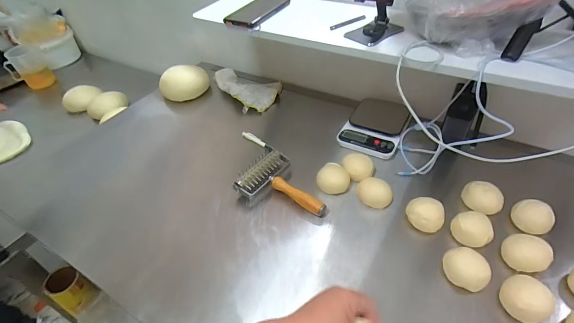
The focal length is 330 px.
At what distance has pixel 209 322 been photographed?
1.617 feet

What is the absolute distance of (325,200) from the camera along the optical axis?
65.1 cm

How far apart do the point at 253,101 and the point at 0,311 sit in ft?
4.234

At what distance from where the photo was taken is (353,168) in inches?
26.06

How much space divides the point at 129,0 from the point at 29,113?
67.5 centimetres

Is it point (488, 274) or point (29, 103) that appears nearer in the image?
point (488, 274)

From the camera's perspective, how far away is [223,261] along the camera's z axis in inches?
22.33

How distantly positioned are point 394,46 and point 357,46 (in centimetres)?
6.4

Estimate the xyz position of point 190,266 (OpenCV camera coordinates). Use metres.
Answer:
(-0.166, 0.181, 0.565)

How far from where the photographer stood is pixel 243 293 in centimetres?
52.0

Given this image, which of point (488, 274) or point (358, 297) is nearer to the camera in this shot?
point (358, 297)

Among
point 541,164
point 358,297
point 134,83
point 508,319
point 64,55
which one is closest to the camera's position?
point 358,297

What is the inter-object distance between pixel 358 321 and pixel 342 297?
0.036 meters

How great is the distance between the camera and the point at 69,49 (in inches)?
56.82

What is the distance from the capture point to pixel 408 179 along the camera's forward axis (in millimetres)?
671

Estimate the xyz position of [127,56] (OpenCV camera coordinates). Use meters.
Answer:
(-0.817, -0.535, 1.675)

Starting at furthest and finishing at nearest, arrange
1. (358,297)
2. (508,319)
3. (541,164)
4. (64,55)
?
1. (64,55)
2. (541,164)
3. (508,319)
4. (358,297)

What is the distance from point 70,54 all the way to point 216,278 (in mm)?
1389

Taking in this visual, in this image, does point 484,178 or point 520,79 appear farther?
point 484,178

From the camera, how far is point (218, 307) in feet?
1.666

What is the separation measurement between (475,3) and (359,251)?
0.430m

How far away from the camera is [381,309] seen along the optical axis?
1.608 ft

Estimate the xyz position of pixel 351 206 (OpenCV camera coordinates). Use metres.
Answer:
(0.123, 0.086, 0.624)
